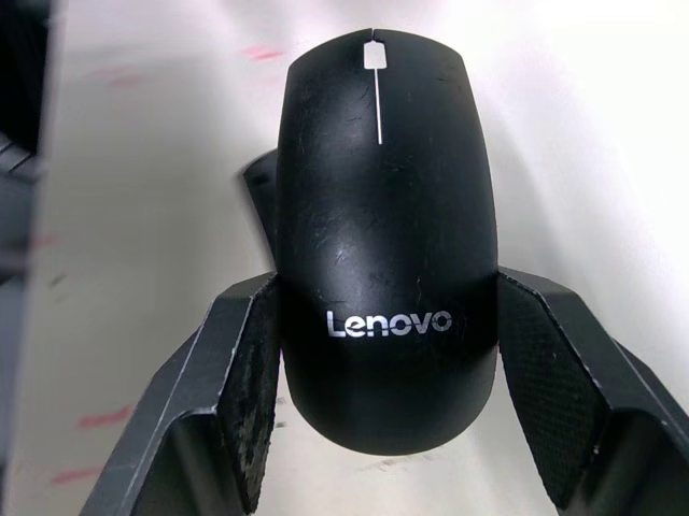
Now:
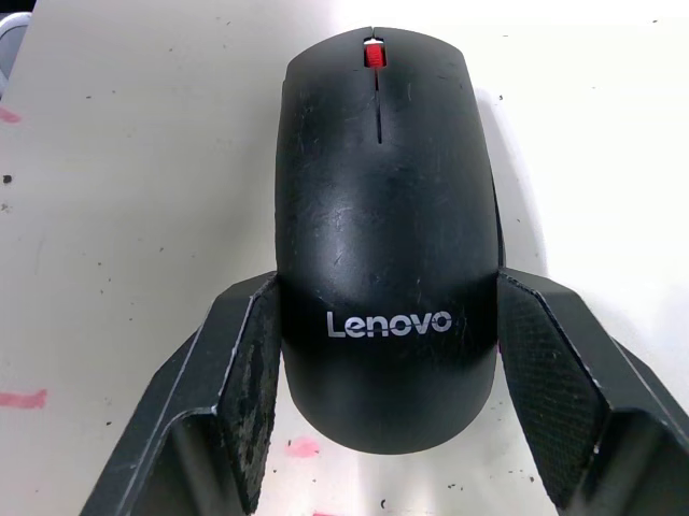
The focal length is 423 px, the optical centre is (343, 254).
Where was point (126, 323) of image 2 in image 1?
hidden
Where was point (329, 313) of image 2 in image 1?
moved
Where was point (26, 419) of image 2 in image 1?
hidden
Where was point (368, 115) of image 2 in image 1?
moved
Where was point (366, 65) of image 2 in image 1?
moved
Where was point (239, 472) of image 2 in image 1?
on the gripper
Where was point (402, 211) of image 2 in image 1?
moved
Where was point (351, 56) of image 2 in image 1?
moved
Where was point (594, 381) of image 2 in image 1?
on the gripper
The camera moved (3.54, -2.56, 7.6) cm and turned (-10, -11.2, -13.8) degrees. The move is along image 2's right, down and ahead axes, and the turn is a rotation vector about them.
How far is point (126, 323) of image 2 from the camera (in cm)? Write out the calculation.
Same point in image 1: hidden, so can't triangulate
Depth by eye ≈ 13.3 cm
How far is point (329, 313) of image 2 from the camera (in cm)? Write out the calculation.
Same point in image 1: it moved, so can't triangulate
Depth by eye ≈ 8.8 cm
